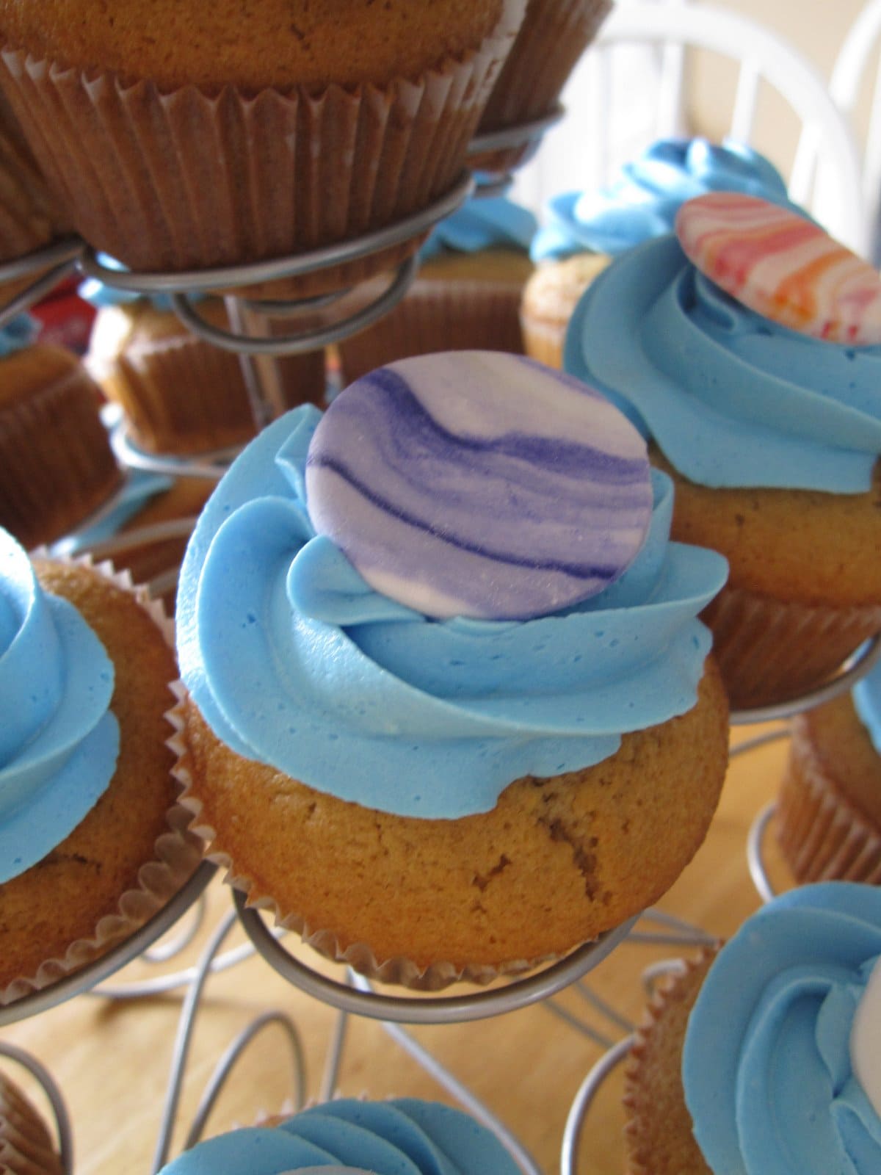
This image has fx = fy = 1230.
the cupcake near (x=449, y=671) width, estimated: 7.3 cm
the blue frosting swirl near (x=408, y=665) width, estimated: 6.1 cm
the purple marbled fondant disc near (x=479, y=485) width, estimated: 4.1 cm
